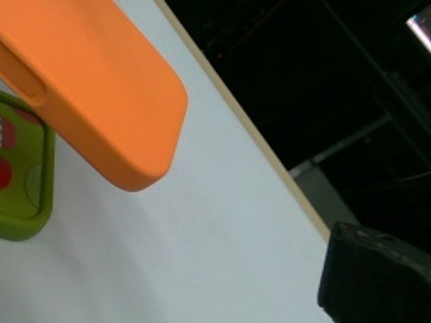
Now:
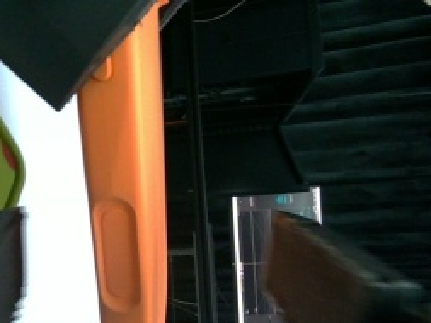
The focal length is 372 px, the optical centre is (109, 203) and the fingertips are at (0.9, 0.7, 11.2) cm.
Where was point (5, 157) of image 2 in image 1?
[22, 117]
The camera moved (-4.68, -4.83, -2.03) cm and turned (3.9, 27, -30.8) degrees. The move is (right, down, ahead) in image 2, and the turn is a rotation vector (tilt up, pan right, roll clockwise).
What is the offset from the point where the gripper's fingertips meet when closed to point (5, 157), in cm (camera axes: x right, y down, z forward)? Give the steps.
Match in image 1: (22, 117)
Lens distortion: small
Corrected for the turn = (22, 117) rotated by (-3.9, -27, 30.8) degrees = (-120, 36)
Parallax in x = -120 - 5 = -125 px
Pixels from centre = -120 - 109 = -229 px
Depth = (focal length · move right - pixels from centre · move ahead) / parallax = (372 · (-4.68) - (-229) · (-2.03)) / (-125) = (-1740.96 - 464.87) / (-125) = -2205.83 / (-125) = 17.6 cm
Right of the camera = (x - centre x) · depth / focal length = (5 - 109) · 17.6 / 372 = -4.9 cm
Down from the camera = (y - centre y) · depth / focal length = (157 - 203) · 17.6 / 372 = -2.2 cm
From the fingertips = (right, down, depth) - fingertips = (-4.9, -2.2, 17.6) - (0.9, 0.7, 11.2) = (-5.8, -2.9, 6.4) cm
Between the fingers? no
